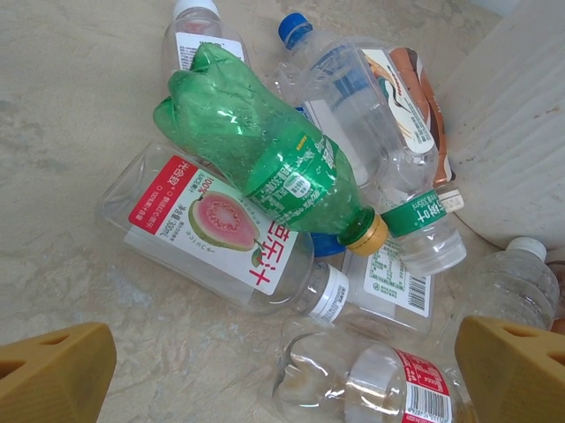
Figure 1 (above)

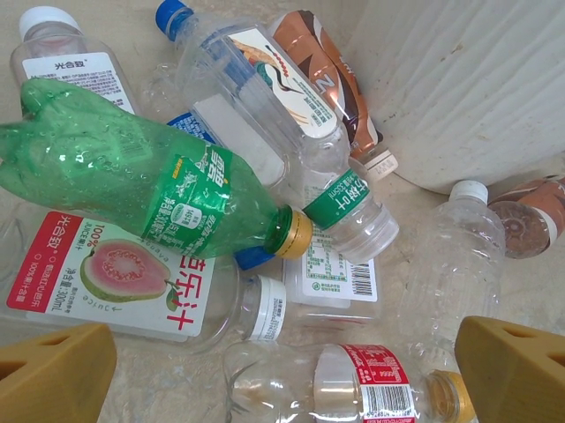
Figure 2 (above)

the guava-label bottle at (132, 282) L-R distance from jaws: left by 78 mm
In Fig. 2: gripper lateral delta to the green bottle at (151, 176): left by 60 mm
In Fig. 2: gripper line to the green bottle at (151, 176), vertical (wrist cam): up by 16 mm
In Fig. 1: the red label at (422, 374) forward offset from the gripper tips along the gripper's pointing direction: 68 mm
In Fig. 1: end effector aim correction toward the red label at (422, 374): right by 82 mm; down by 102 mm
